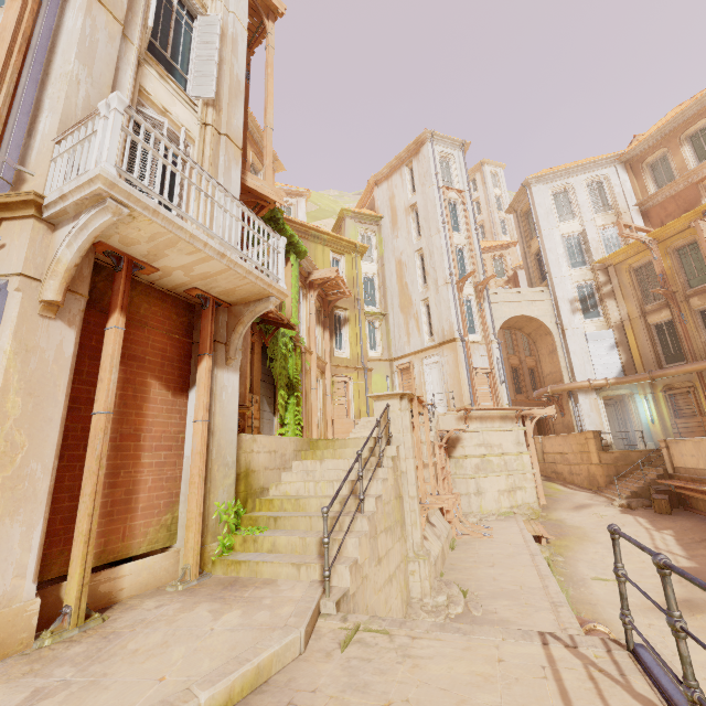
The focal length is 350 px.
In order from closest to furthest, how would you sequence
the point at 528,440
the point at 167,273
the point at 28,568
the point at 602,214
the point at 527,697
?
1. the point at 527,697
2. the point at 28,568
3. the point at 167,273
4. the point at 528,440
5. the point at 602,214

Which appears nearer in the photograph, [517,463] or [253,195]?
[253,195]

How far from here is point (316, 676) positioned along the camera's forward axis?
2957 millimetres

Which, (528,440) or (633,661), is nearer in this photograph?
(633,661)

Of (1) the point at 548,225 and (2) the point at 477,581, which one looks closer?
(2) the point at 477,581

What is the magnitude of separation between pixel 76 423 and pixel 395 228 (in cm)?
2647

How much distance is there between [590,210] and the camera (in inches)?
994

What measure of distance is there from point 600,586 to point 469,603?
20.0ft

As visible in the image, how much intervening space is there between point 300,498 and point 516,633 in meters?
4.00

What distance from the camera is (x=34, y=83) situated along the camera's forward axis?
4.55 meters

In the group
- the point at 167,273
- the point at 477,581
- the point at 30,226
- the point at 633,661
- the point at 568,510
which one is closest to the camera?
the point at 633,661

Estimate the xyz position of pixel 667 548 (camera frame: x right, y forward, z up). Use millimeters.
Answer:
(10762, 12062, -6691)

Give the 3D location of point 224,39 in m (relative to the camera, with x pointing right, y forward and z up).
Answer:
(-3.05, 8.38, 7.45)

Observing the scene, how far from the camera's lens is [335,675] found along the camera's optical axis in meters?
2.96

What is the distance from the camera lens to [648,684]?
2.65m

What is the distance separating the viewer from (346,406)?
2000 cm

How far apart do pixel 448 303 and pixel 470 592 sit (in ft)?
56.6

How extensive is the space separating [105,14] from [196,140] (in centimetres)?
206

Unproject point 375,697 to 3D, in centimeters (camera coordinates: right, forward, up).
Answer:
(17, 266, -260)

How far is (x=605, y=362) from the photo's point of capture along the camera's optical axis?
22.6 m

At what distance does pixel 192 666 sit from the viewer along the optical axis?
2.88 m

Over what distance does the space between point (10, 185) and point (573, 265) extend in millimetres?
29087

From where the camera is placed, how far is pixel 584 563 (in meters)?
12.0
